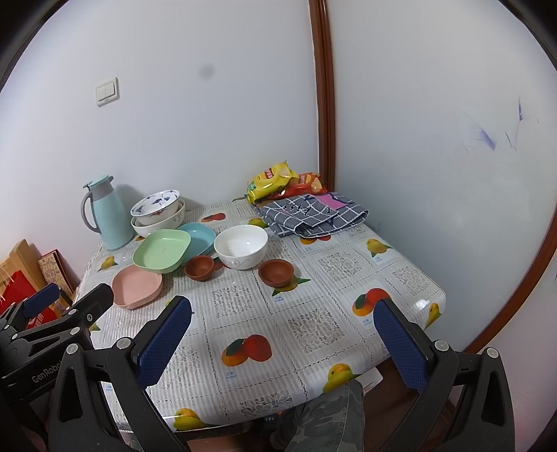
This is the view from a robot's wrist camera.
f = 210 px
closer to camera: point column 354, row 210 or the leg seen at column 324, row 417?
Answer: The leg seen at column 324, row 417
Report the depth value at point column 188, row 339. Give it in mm.
Answer: 323 mm
I need to know: is point column 346, row 102 over 300 mm from the camera? Yes or no?
Answer: Yes
Depth of point column 447, row 157 from the viewer? Give it in mm.
Answer: 374 mm
